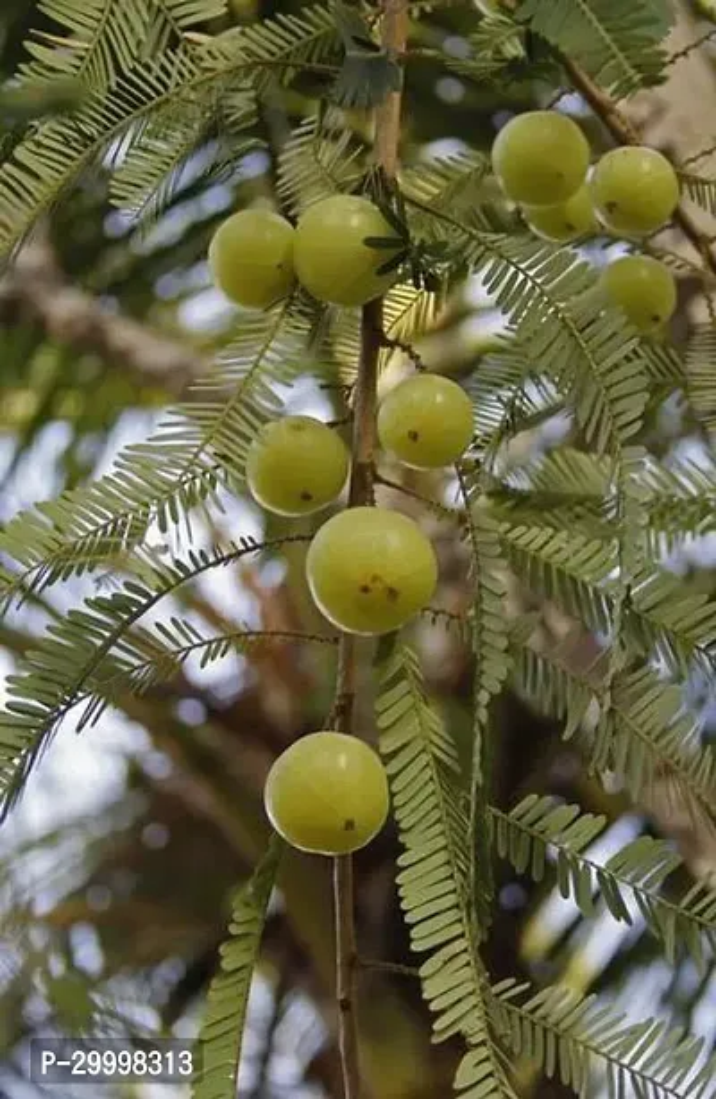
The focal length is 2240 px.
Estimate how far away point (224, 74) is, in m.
0.616
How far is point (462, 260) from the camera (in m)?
0.582
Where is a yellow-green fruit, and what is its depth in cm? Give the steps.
Position in the image: (371, 570)
Edge pixels: (306, 568), (435, 571)
Apparent span = √((435 − 306)² + (571 − 568)²) = 129 px
True span ≈ 3.1 cm
Depth = focal length × true span / apparent span = 2240 × 3.1 / 129 = 53.8 cm
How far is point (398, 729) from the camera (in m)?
0.547
